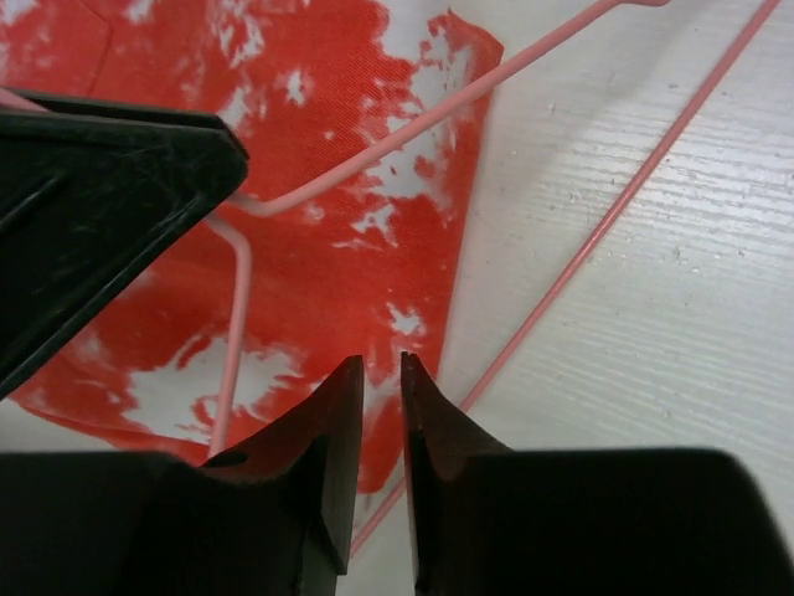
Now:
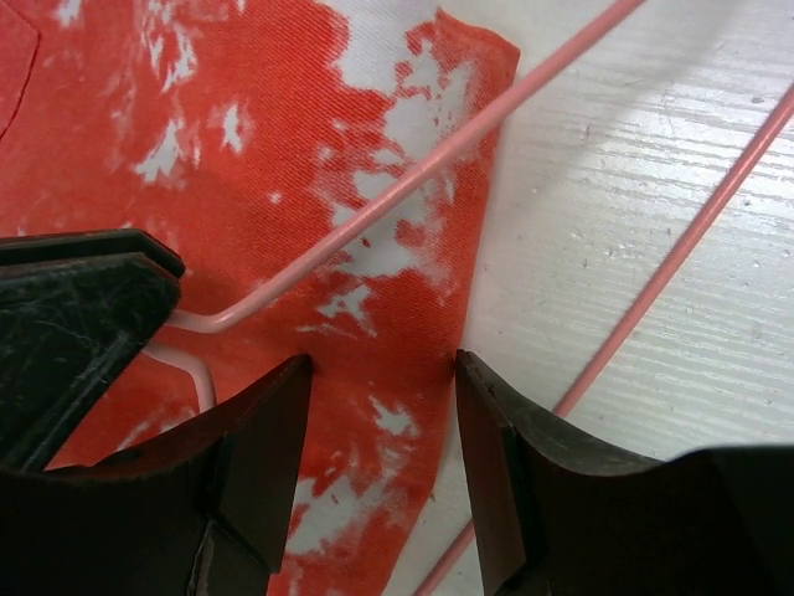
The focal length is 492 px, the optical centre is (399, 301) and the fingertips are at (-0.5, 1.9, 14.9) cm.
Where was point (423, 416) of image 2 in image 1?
[429, 317]
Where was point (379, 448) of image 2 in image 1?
[393, 348]
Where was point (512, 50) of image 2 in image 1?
[498, 45]
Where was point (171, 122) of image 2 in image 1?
[239, 89]
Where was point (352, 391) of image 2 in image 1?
[374, 297]
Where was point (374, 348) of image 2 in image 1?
[394, 257]
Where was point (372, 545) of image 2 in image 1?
[386, 428]
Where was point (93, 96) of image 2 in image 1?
[163, 74]
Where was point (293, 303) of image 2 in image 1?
[334, 220]
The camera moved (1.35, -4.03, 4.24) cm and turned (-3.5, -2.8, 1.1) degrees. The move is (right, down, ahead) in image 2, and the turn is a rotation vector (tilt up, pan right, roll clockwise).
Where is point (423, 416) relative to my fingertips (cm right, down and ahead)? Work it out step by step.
Same point in image 1: (429, 317)
Lens distortion: small
Without the rotation = (429, 317) rotated by (3.5, 2.8, -1.1) degrees = (453, 286)
Parallax in y = 286 - 416 = -130 px
Pixels from centre = 286 - 301 = -15 px
Depth = (focal length · move down - pixels from centre · move ahead) / parallax = (492 · (-4.03) - (-15) · 4.24) / (-130) = (-1982.76 - (-63.6)) / (-130) = -1919.16 / (-130) = 14.8 cm
Right of the camera = (x - centre x) · depth / focal length = (423 - 399) · 14.8 / 492 = 0.7 cm
Down from the camera = (y - centre y) · depth / focal length = (416 - 301) · 14.8 / 492 = 3.5 cm
Offset = (right, down, depth) - fingertips = (0.7, 3.5, 14.8) - (-0.5, 1.9, 14.9) = (1.2, 1.6, -0.1) cm
Is that point where the fingertips would close? yes
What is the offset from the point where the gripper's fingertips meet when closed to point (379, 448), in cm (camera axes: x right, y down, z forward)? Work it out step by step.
Same point in image 1: (393, 348)
Lens distortion: small
Without the rotation = (393, 348) rotated by (3.5, 2.8, -1.1) degrees = (418, 318)
Parallax in y = 318 - 448 = -130 px
Pixels from centre = 318 - 301 = 17 px
Depth = (focal length · move down - pixels from centre · move ahead) / parallax = (492 · (-4.03) - 17 · 4.24) / (-130) = (-1982.76 - 72.08) / (-130) = -2054.84 / (-130) = 15.8 cm
Right of the camera = (x - centre x) · depth / focal length = (379 - 399) · 15.8 / 492 = -0.6 cm
Down from the camera = (y - centre y) · depth / focal length = (448 - 301) · 15.8 / 492 = 4.7 cm
Offset = (right, down, depth) - fingertips = (-0.6, 4.7, 15.8) - (-0.5, 1.9, 14.9) = (-0.1, 2.8, 0.9) cm
Is that point where the fingertips would close? no
